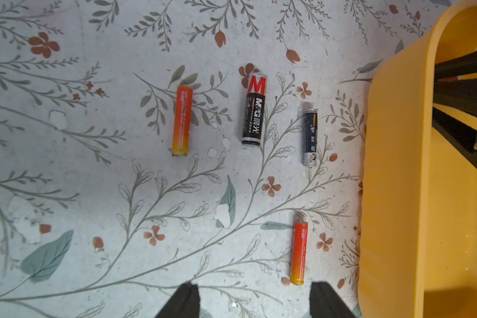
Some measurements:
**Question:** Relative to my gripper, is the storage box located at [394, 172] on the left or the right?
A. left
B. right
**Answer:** B

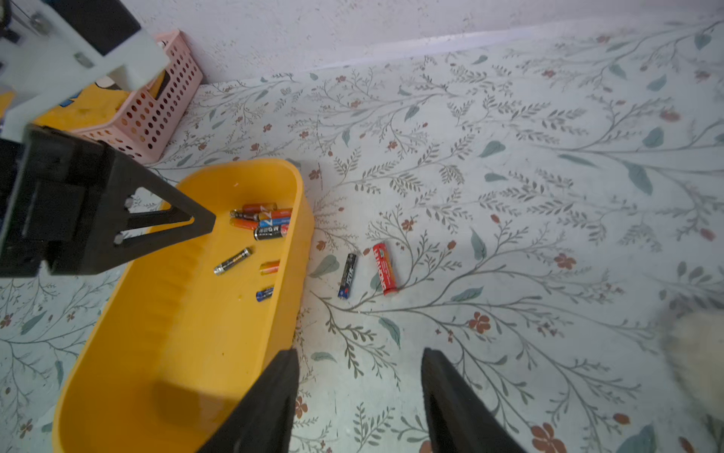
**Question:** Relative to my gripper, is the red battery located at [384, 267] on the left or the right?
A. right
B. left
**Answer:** A

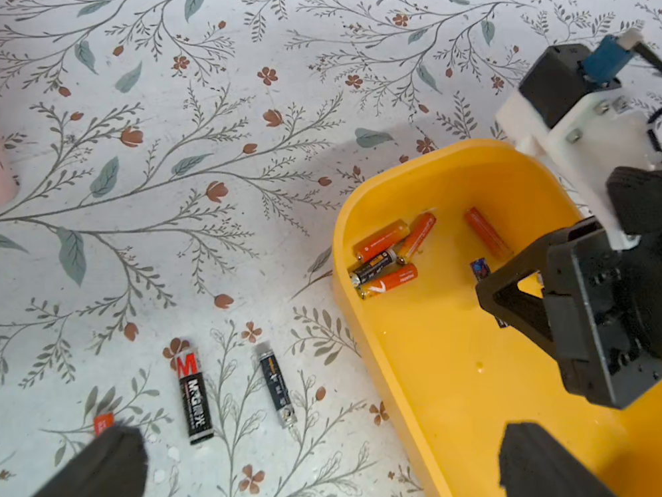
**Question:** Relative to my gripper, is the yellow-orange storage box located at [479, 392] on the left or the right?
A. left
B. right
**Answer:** B

